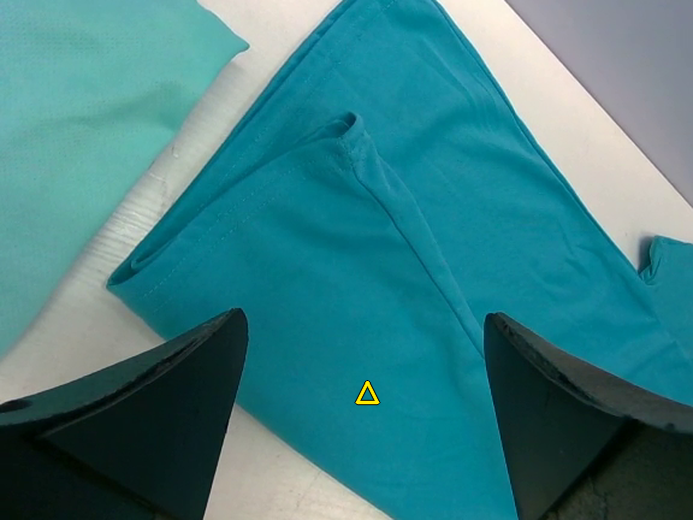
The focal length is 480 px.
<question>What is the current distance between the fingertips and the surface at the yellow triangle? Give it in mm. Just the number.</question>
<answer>159</answer>
